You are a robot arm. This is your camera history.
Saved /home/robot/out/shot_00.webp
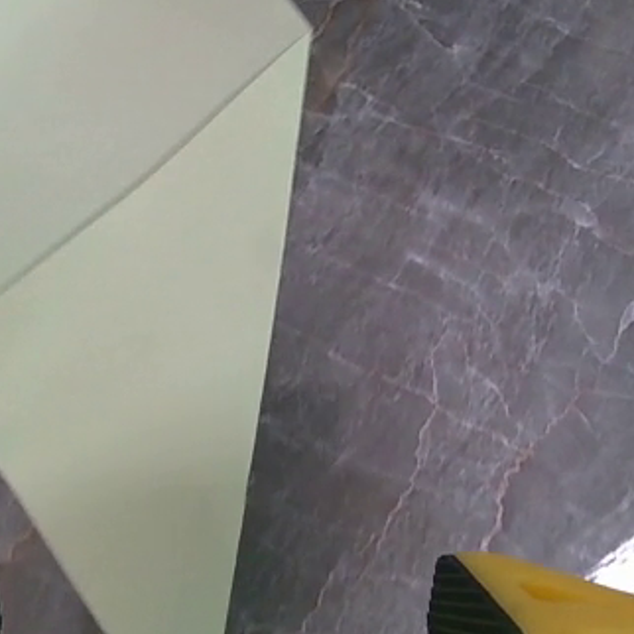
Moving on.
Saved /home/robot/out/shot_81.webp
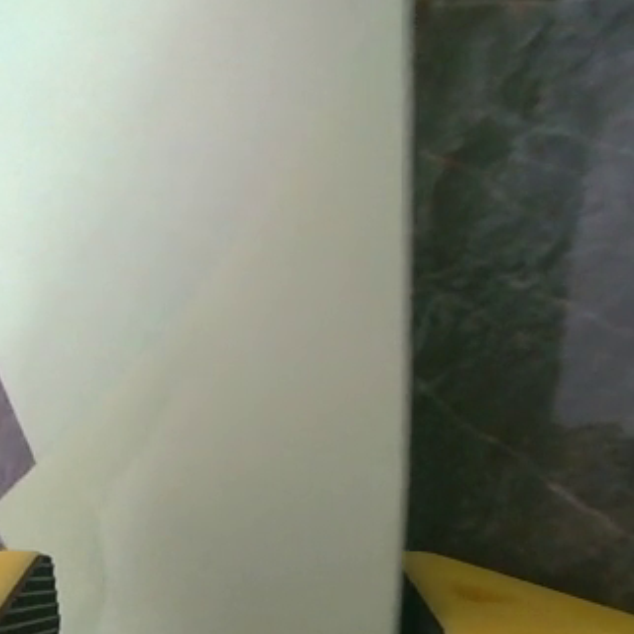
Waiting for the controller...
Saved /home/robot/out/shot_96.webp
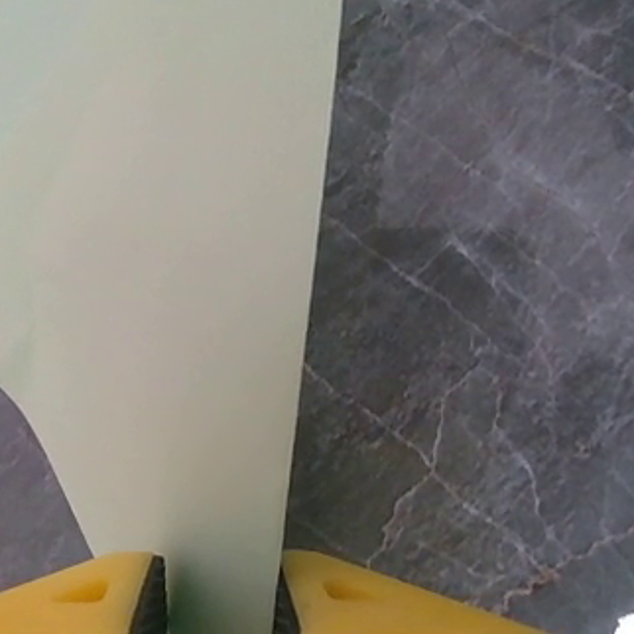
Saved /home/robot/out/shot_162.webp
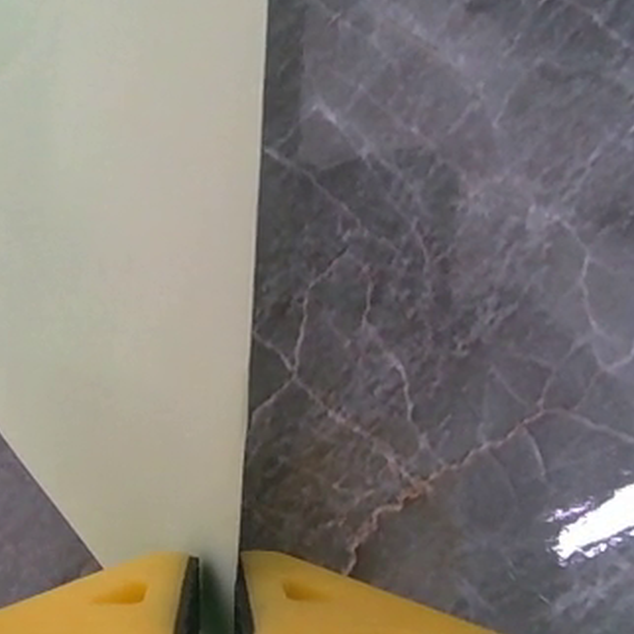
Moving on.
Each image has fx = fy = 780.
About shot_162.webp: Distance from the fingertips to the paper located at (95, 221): 4.7 cm.
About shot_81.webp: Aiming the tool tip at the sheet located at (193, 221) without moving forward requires 0.3 cm left and 3.4 cm up.
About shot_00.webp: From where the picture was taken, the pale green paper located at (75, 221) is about 16.4 cm away.
